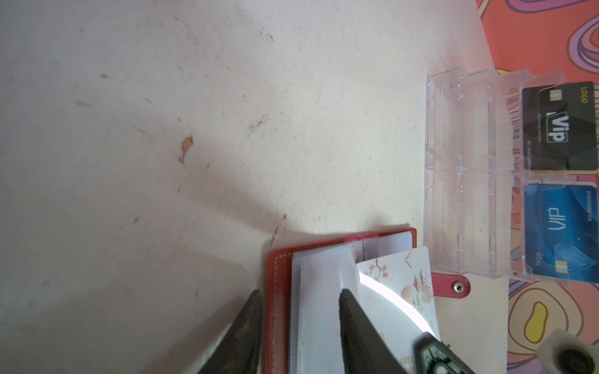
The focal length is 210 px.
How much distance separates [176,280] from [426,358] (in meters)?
0.165

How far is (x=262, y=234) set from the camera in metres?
0.105

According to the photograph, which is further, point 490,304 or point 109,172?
point 490,304

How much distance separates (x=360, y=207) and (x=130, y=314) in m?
0.133

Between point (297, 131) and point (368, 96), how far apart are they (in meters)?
0.079

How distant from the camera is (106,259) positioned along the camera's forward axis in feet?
0.228

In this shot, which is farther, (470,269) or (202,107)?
(470,269)

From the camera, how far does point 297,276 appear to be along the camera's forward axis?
10.6 centimetres

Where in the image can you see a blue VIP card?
[564,233]

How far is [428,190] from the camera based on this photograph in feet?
0.761

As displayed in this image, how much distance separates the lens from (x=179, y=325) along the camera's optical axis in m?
0.082

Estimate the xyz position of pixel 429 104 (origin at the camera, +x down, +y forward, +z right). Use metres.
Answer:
(-0.084, 0.236, 0.142)

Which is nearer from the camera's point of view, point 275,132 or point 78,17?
point 78,17

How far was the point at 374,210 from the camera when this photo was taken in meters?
0.165

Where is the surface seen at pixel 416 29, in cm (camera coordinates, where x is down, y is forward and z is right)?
(-15.4, 22.3, 12.1)

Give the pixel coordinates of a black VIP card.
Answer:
(559, 126)

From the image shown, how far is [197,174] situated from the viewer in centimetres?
8.7

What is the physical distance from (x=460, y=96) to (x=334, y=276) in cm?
24.7

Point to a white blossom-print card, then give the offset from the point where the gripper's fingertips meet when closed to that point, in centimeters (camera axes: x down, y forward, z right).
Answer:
(397,278), offset (1.0, 5.1, 6.6)

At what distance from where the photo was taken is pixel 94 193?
0.222 ft
